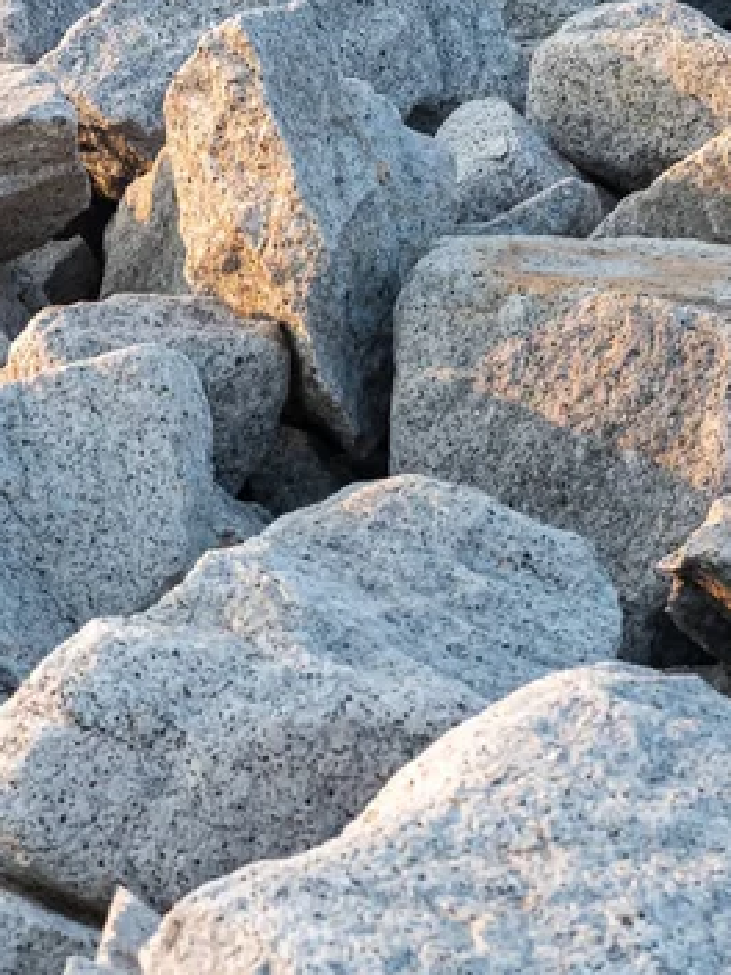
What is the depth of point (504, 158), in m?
4.93
